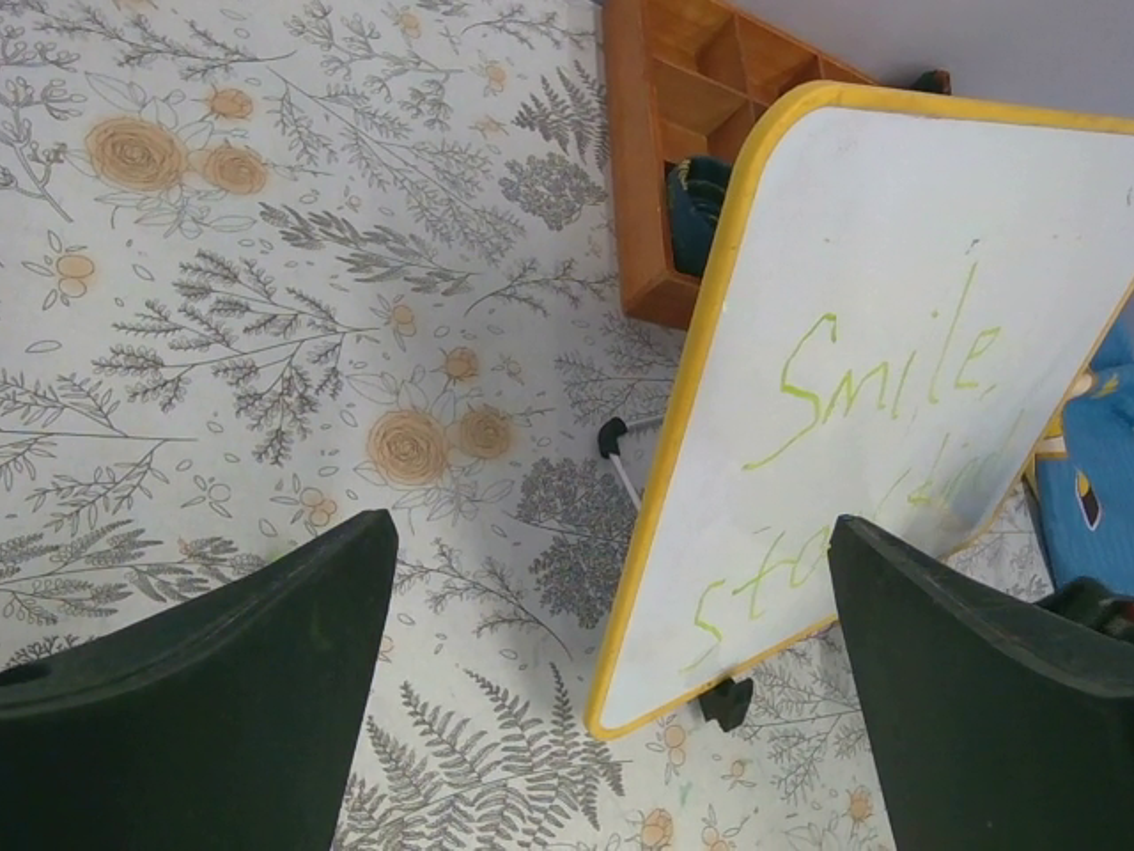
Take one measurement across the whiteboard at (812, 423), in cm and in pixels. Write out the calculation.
Real span ~ 29.0 cm
Edge pixels: (625, 731), (1006, 106)
Span in pixels = sqrt((1006 - 625)**2 + (731 - 106)**2) = 732 px
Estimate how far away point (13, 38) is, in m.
0.335
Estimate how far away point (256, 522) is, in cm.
32.1
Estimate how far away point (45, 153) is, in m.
0.326
